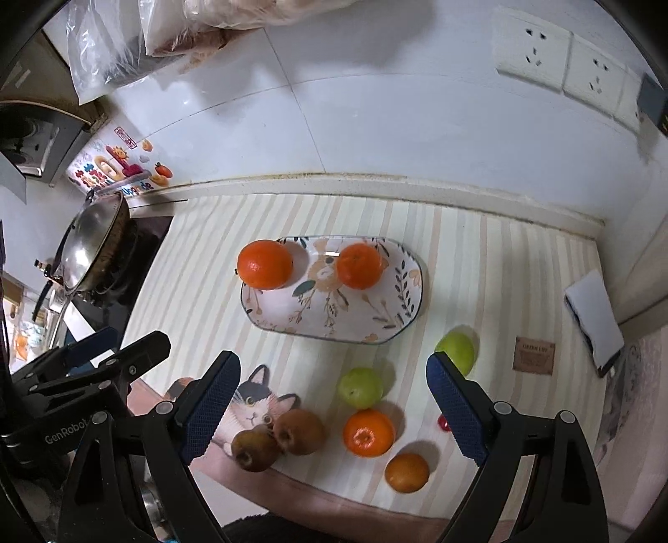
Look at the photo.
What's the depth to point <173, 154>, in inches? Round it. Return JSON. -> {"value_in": 18}
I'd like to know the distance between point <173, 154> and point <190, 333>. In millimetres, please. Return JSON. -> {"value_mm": 403}
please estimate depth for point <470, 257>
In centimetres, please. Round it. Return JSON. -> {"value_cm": 35}
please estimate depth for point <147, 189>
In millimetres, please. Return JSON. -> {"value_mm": 628}
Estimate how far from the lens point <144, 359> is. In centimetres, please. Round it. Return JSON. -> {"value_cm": 11}
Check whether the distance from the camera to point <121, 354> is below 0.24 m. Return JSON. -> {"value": true}
